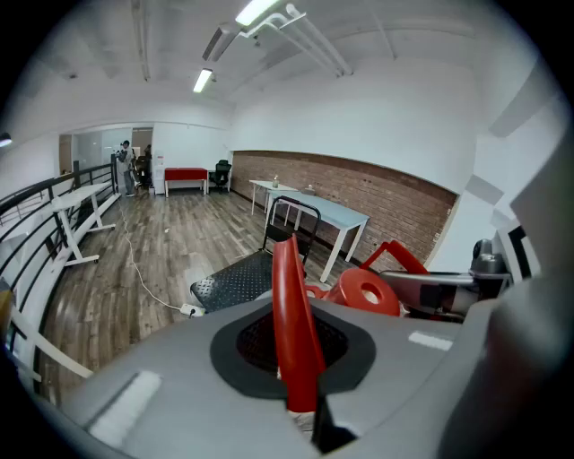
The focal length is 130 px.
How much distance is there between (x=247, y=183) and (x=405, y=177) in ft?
11.670

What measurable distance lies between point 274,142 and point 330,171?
4.620 feet

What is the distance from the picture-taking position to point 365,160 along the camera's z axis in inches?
56.76

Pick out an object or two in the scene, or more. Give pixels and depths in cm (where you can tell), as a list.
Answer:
- cap (368, 291)
- cart (247, 279): 108.2 cm
- thin handle (289, 306): 7.5 cm

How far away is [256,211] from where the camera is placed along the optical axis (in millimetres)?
3097

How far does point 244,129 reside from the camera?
3.205m

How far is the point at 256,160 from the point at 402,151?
10.110ft

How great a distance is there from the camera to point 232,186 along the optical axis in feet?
14.427

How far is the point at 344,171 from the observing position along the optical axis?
5.731 ft

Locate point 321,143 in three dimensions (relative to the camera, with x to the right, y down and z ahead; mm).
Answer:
(526, -1300, 1808)

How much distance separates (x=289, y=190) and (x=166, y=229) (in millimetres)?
2043

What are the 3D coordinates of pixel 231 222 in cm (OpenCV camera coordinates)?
(-99.1, -12.2, 233.1)

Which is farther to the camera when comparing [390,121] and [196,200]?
[196,200]

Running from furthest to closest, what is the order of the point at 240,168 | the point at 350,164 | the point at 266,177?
the point at 240,168 > the point at 266,177 > the point at 350,164

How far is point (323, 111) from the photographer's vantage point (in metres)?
1.643

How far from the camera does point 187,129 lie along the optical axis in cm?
290.8

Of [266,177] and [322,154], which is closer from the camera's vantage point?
[322,154]

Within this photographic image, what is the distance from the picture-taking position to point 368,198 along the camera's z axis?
1.592 metres
